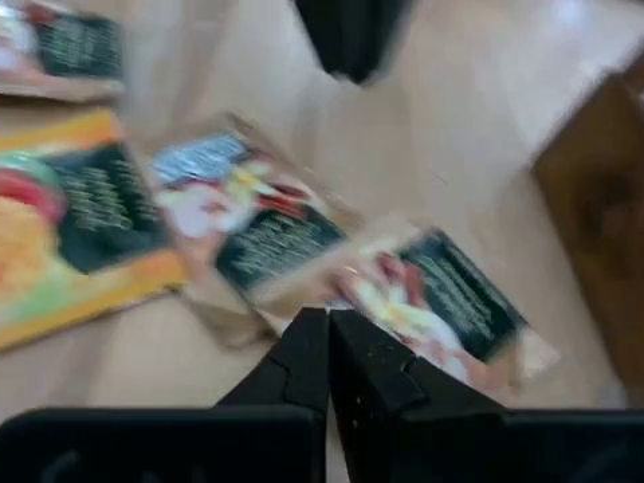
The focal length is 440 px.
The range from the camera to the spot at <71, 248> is 109 millimeters.
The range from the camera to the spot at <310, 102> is 194 millimeters.
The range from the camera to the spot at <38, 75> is 143 millimeters.
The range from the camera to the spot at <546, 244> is 182 millimeters.
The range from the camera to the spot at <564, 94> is 281 millimeters.
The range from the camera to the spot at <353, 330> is 88 millimeters.
